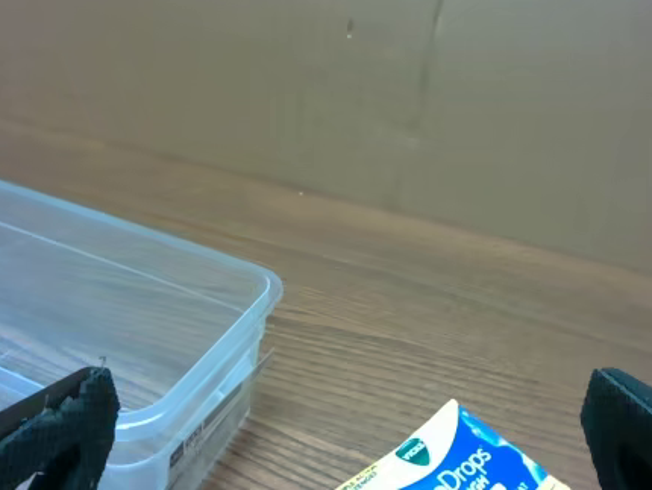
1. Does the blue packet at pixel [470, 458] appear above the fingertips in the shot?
No
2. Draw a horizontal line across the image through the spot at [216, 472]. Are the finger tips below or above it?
Above
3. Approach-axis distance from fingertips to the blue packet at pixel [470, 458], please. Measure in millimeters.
122 mm
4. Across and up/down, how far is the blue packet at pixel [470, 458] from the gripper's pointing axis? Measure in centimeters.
Right by 7.1 cm, down by 16.8 cm
